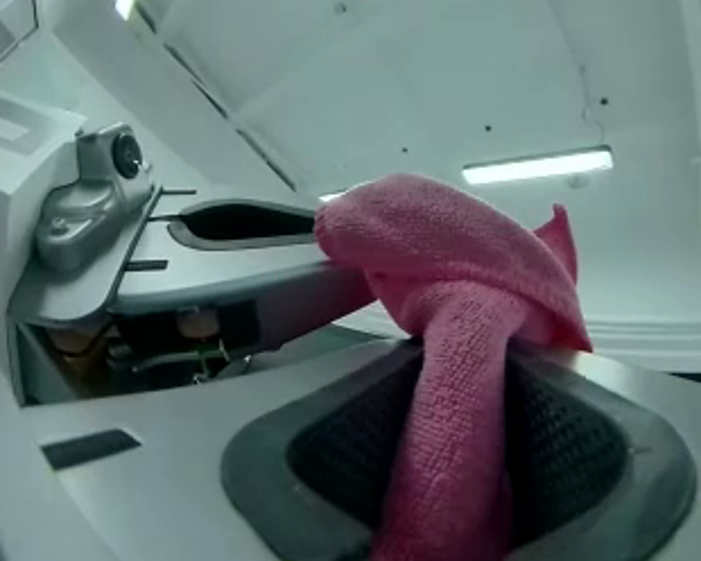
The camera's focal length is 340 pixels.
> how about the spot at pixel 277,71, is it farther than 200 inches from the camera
No.
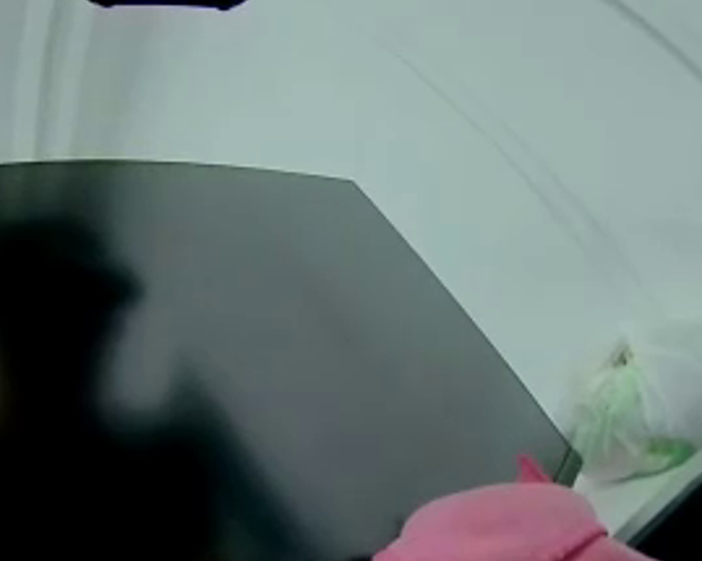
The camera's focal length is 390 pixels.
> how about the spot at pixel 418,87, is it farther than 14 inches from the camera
Yes.
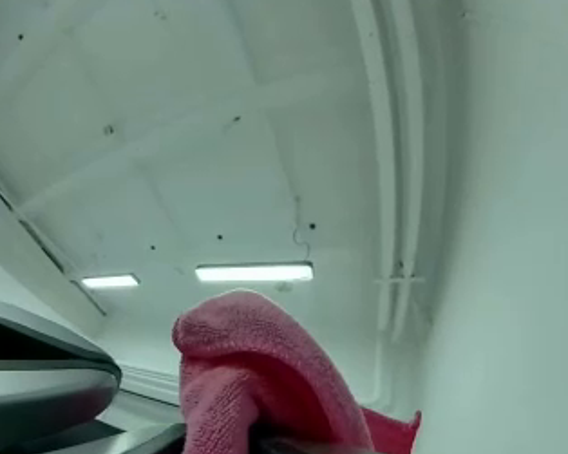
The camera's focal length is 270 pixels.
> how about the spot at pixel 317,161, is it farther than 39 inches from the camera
Yes.
